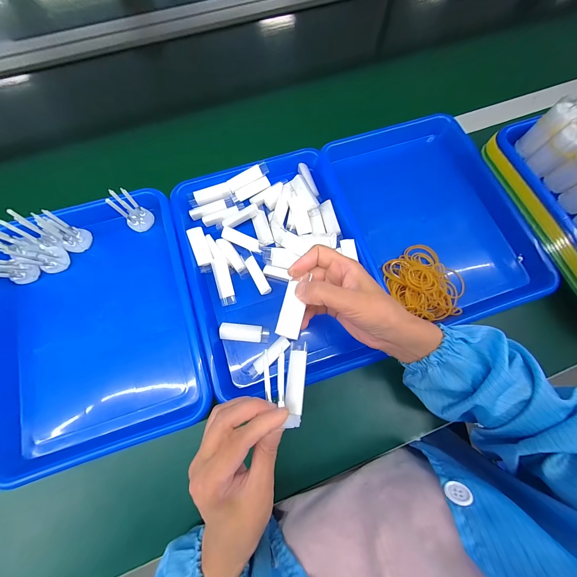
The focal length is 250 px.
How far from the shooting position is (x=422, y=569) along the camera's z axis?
0.177 meters

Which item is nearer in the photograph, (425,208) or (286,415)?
(286,415)

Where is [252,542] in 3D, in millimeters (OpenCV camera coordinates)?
(-28, 197, 194)

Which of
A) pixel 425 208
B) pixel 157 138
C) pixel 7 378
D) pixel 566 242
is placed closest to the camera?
pixel 7 378

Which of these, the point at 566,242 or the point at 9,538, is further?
the point at 9,538

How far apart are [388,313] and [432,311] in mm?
166

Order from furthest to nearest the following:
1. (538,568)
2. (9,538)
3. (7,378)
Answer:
(9,538) > (7,378) > (538,568)

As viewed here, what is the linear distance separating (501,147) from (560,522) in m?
0.455

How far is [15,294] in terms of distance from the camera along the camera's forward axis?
33.9 cm

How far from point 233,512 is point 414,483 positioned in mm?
169

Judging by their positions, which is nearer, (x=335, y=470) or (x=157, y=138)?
(x=335, y=470)

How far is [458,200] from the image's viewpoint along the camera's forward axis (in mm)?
446

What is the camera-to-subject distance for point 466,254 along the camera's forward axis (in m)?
0.454

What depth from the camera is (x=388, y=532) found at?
0.204 meters

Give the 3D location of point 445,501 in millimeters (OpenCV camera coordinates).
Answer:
(133, 181, 212)

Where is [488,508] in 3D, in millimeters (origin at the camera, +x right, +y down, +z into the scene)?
(159, 174, 198)

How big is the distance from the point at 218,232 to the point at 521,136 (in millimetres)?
496

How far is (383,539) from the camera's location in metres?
0.200

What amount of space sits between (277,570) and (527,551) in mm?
182

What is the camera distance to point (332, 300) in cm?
22.3

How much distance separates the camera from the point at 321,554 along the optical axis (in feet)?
0.662

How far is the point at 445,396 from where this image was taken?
0.274 metres

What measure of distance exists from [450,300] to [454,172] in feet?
0.785
